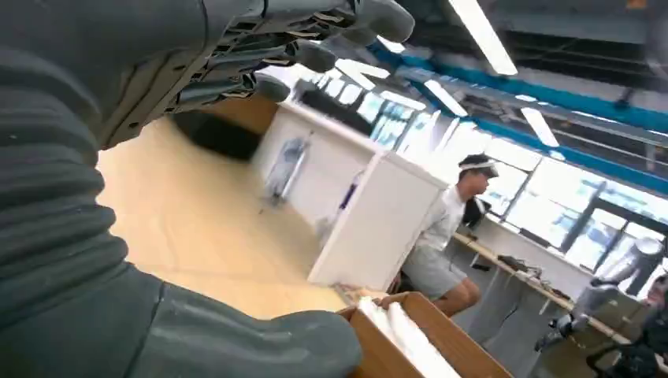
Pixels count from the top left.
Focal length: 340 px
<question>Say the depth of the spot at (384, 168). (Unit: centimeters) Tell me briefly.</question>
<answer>The depth is 48 cm.</answer>
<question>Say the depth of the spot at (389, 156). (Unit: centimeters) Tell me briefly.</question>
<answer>The depth is 48 cm.</answer>
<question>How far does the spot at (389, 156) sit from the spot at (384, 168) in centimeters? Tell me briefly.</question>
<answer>Around 2 cm, point to point.</answer>
